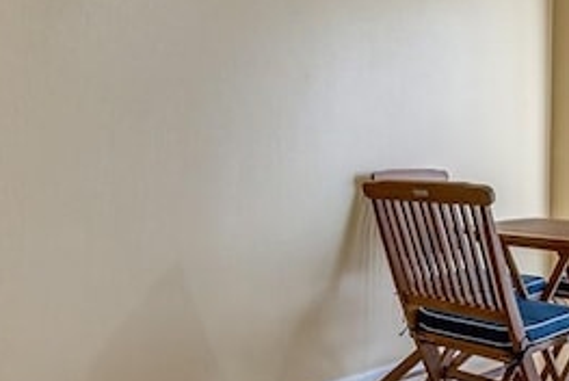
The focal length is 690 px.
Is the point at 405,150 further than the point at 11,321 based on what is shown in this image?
Yes

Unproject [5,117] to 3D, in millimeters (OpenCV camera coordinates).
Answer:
(-778, -217, 2191)

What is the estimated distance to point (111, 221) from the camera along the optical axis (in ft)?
7.86

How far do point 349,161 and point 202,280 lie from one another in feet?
2.62

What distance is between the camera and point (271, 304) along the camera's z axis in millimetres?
2779

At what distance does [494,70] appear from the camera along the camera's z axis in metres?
3.53

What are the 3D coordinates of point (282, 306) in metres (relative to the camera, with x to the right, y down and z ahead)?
(0.01, 0.45, 2.81)

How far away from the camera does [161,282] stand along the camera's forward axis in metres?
2.50

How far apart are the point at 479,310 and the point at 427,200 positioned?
35 cm

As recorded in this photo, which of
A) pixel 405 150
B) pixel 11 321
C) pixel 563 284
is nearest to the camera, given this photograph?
pixel 11 321

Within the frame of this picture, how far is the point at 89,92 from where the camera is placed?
2.32 metres

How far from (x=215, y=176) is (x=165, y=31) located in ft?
1.75

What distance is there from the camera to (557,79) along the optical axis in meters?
3.84

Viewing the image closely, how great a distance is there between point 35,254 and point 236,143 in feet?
2.47

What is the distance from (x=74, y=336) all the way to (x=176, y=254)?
0.39 m

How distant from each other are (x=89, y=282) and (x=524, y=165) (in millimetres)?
2409

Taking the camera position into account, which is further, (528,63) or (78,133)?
(528,63)

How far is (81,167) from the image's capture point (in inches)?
91.6

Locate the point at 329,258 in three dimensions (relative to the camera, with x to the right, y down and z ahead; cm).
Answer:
(20, 28, 293)

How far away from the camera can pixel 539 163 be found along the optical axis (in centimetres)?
383

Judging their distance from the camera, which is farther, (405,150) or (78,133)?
(405,150)

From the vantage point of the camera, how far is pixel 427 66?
3.22m

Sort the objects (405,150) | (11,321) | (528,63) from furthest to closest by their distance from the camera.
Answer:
1. (528,63)
2. (405,150)
3. (11,321)
